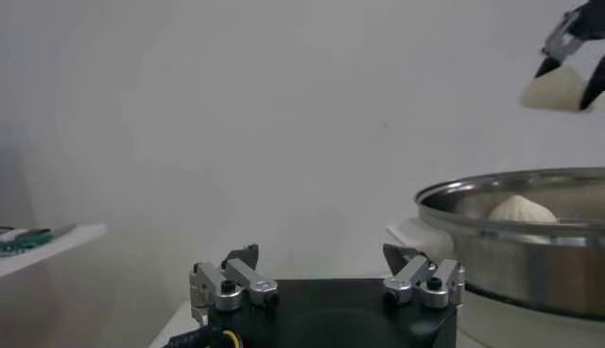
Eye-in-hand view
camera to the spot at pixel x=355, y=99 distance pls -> ~64.0 centimetres.
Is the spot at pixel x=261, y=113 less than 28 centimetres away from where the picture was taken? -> Nope.
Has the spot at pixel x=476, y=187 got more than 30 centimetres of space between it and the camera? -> Yep.
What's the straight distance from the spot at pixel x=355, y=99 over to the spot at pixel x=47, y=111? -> ~64.7 centimetres.
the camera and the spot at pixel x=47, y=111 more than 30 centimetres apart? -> Yep.
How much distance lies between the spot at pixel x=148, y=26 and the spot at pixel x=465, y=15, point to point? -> ~64.2 centimetres.
